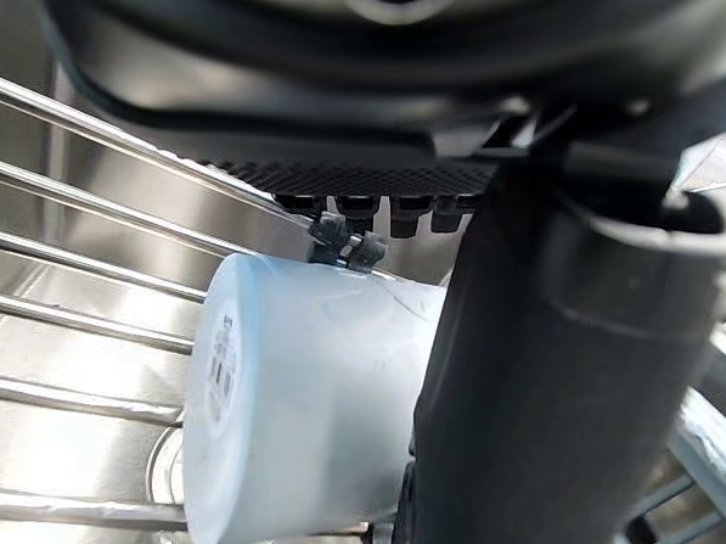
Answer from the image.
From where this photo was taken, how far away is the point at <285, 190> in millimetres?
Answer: 84 millimeters.
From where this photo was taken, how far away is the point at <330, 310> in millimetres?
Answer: 90 millimeters.
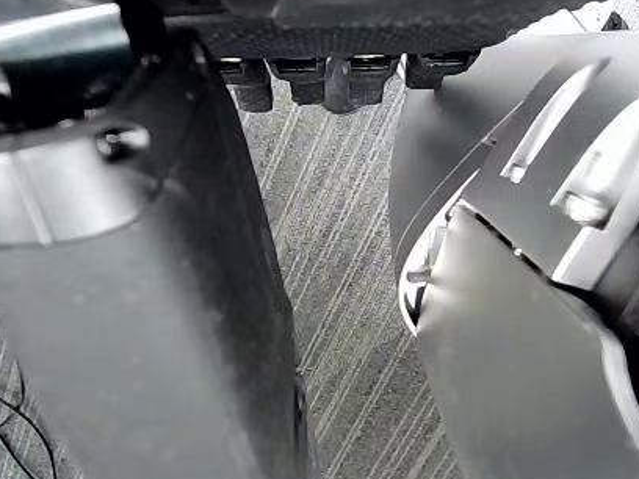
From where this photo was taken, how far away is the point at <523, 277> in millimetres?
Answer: 66 millimeters.
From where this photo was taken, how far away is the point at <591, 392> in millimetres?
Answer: 52 millimeters.
